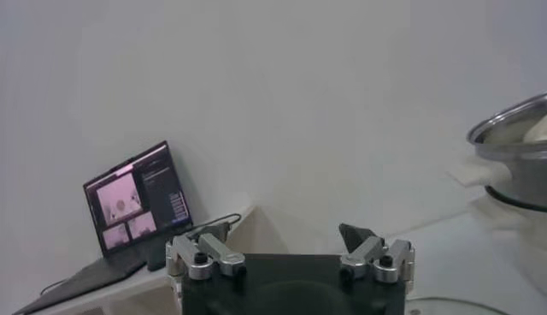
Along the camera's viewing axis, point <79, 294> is 577 mm out.
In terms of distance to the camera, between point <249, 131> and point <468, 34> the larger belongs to point <249, 131>.
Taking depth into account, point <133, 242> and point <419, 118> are 859 mm apart.
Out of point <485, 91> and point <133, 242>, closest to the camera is point <485, 91>.
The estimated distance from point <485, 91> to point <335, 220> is 430 mm.
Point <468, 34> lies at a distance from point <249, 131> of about 527 mm.
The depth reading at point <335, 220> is 711 mm.
